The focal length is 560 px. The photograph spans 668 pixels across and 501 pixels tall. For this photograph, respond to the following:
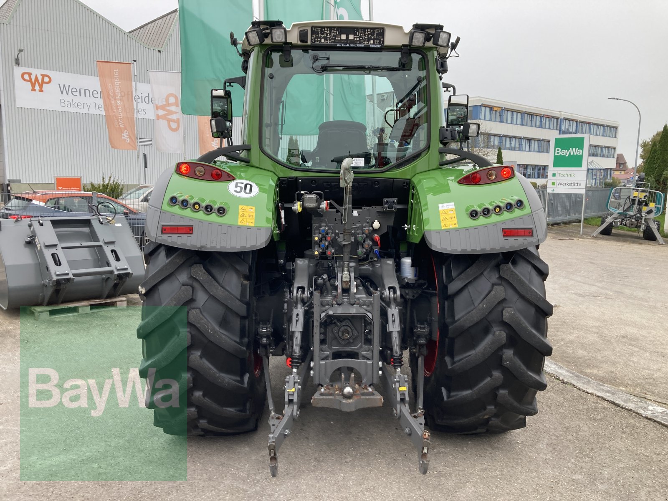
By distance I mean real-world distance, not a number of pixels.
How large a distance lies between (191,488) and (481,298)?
1.80m

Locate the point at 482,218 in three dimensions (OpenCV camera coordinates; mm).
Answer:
(797, -170, 3018)

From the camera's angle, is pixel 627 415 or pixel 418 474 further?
pixel 627 415

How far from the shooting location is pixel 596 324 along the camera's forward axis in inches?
268

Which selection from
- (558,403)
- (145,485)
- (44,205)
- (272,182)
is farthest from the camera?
(44,205)

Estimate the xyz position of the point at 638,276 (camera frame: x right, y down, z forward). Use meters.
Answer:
(5.79, 0.49, 10.64)

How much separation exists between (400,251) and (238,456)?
5.55ft

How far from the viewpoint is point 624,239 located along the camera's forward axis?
17.4 metres

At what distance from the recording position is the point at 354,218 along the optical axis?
3.44 meters

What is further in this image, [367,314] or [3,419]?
[3,419]

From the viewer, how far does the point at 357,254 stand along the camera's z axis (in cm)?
339

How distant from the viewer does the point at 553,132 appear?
62438mm

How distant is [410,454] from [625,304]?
240 inches

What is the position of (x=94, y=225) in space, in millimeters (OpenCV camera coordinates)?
(-2946, -311, 6902)

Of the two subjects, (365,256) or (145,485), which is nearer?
(145,485)

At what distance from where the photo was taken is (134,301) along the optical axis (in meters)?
7.33

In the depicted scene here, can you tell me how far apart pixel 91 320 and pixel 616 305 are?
693 cm

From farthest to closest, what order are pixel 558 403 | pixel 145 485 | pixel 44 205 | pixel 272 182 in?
pixel 44 205
pixel 558 403
pixel 272 182
pixel 145 485

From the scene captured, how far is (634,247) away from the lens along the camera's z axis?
15.6 meters

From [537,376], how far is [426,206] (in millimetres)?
1126

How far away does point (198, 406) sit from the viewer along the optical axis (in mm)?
3078

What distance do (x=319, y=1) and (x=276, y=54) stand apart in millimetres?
7538

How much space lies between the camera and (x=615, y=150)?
255 feet
